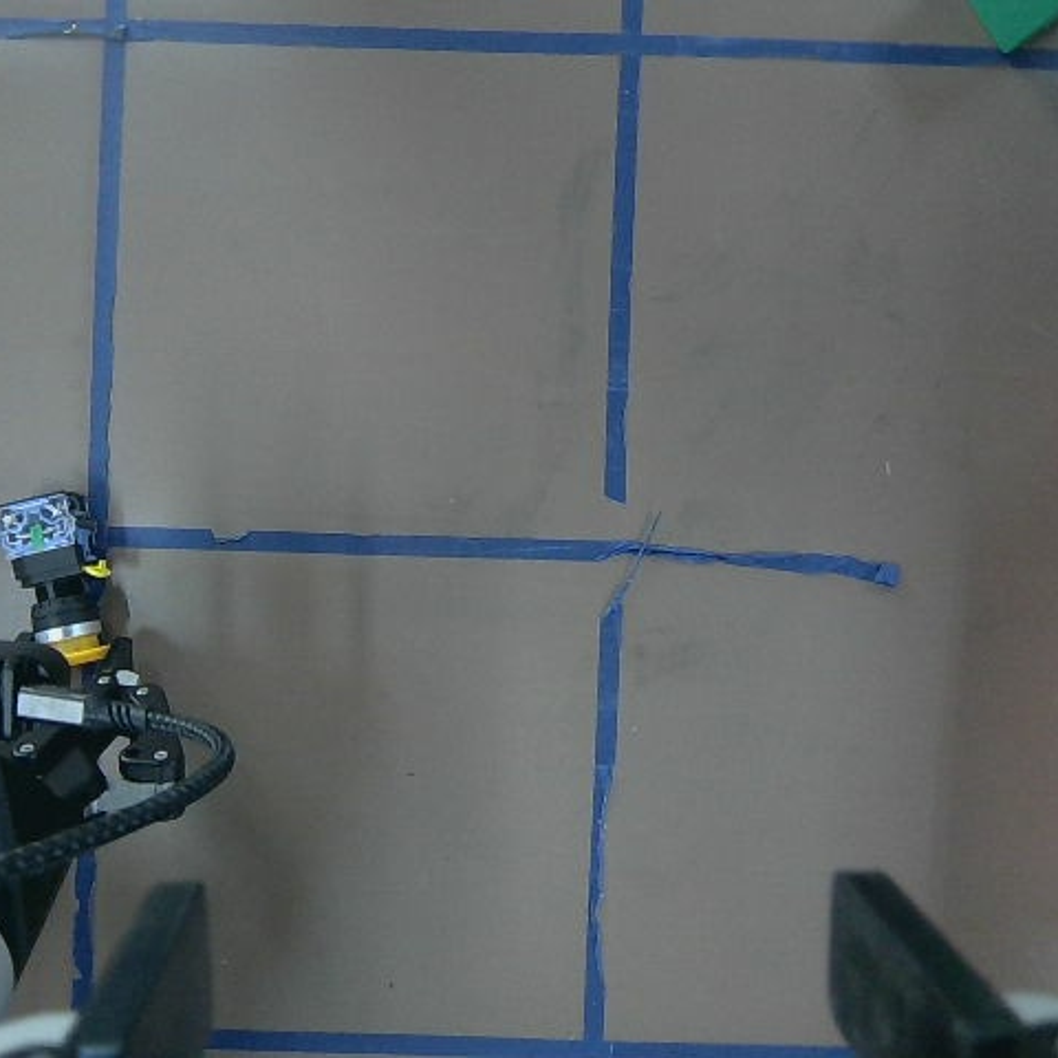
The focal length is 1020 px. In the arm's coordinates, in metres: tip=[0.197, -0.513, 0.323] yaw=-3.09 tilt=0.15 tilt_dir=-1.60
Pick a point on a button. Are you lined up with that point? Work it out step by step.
Button: at (54, 567)
Where the gripper would land: (461, 688)
Offset right in the picture ≈ -0.180 m
Offset up in the picture ≈ 0.060 m
Picture right, in the arm's axes = (cos(yaw), sin(yaw)) = (cos(-3.09), sin(-3.09)) = (-0.999, -0.052)
Picture up, in the arm's axes = (-sin(yaw), cos(yaw)) = (0.052, -0.999)
Move = offset right × picture right + offset up × picture up = -0.180 × (-0.999, -0.052) + 0.060 × (0.052, -0.999) = (0.183, -0.051) m
Target = tip + move = (0.197, -0.513) + (0.183, -0.051) = (0.380, -0.564) m
Length of the move = √(0.183² + (-0.051)²) = 0.190 m
Lined up (within 0.02 m)? 0.190 ≥ 0.02, so no
